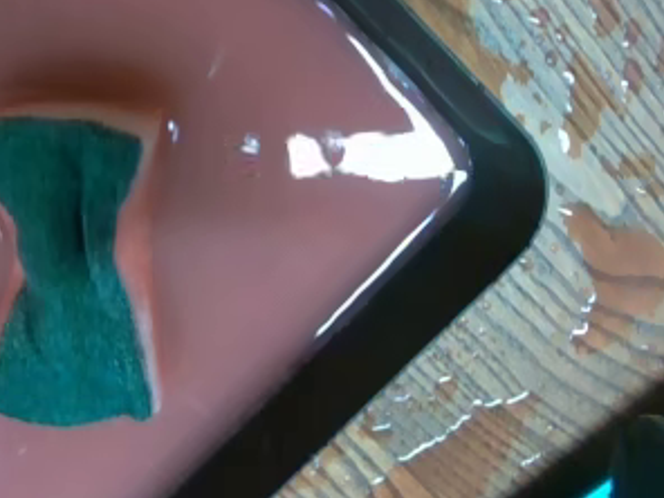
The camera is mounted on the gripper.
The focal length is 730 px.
1. Along the viewing direction, how far away is the spot at x=43, y=23? (Unit: inches) Reply in plain English.
Its depth is about 7.7 inches.
2. Estimate depth: the spot at x=615, y=37. (Unit: inches) Reply in plain English.
9.4 inches or so.
3. What's the depth to the spot at x=133, y=229? (Unit: inches) Reply in plain English.
Maybe 8.6 inches.
4. Say which is nearer to the lens: the spot at x=514, y=209 or the spot at x=196, y=422. Reply in plain English.
The spot at x=514, y=209 is closer.
5. does the spot at x=28, y=364 sit closer to the lens than the spot at x=348, y=290 does
(yes/no)
yes
6. What's the spatial distance between the spot at x=348, y=290 and the spot at x=514, y=209? (Unit: inches) Reply in plain English.
I get 2.3 inches.
